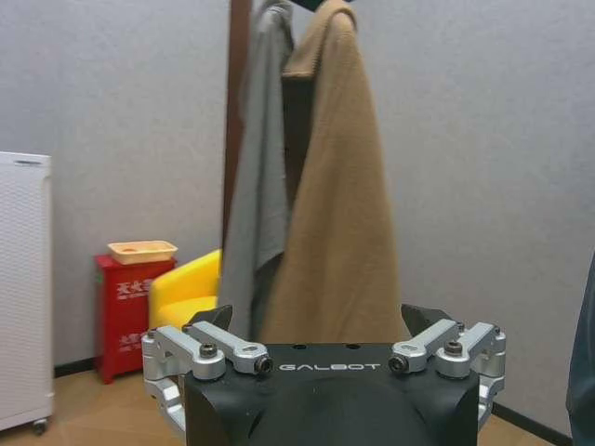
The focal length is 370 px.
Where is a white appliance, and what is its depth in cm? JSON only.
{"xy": [23, 288], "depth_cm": 138.4}
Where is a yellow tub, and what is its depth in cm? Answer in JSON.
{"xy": [184, 298], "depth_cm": 178.9}
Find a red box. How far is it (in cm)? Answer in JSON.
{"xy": [122, 311], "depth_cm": 173.1}
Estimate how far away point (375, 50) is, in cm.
209.6
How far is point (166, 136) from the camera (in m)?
1.89
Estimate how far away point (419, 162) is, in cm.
189.8
